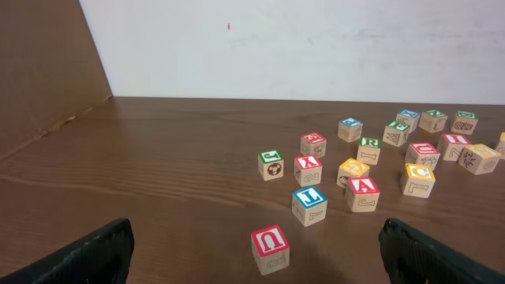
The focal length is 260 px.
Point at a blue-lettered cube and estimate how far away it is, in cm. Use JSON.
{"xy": [349, 125], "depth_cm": 43.0}
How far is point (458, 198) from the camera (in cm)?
32.0
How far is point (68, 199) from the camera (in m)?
0.36
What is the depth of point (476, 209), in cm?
30.4
